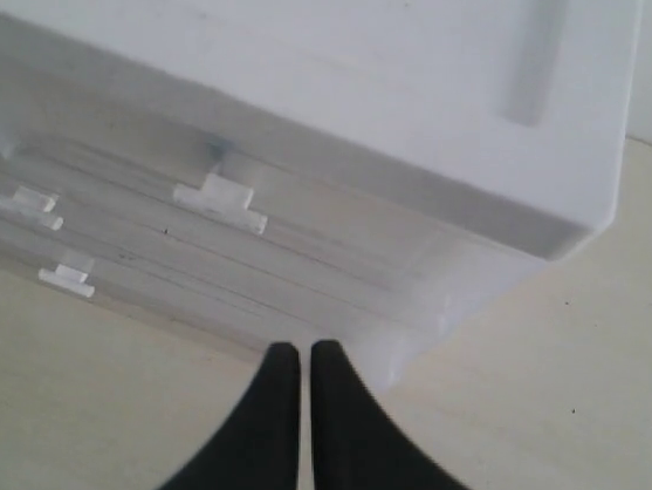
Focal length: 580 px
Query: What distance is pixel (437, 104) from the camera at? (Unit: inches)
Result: About 5.3 in
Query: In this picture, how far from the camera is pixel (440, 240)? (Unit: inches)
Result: About 6.7 in
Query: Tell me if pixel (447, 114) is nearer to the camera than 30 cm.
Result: Yes
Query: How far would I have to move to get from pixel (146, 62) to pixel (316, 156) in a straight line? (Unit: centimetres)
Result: About 4.3 cm
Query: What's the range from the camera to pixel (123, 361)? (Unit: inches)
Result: About 13.0 in
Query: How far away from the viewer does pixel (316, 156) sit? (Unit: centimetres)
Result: About 13.5 cm
